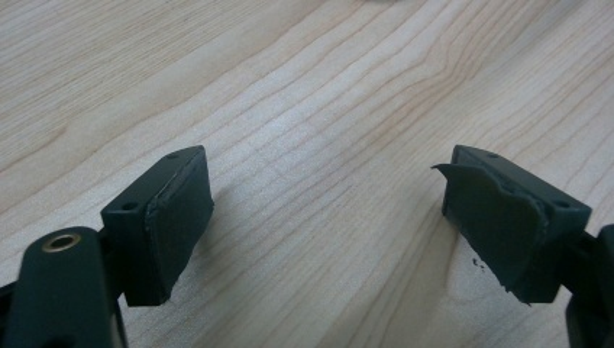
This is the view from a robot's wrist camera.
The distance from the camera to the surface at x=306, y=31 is 13.7 cm.
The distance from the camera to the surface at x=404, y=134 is 11.6 cm.
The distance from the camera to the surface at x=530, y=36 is 13.7 cm.
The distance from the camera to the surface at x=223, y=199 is 10.6 cm.
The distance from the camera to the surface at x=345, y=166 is 11.1 cm.
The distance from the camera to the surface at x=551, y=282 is 6.7 cm.
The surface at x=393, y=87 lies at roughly 12.5 cm from the camera.
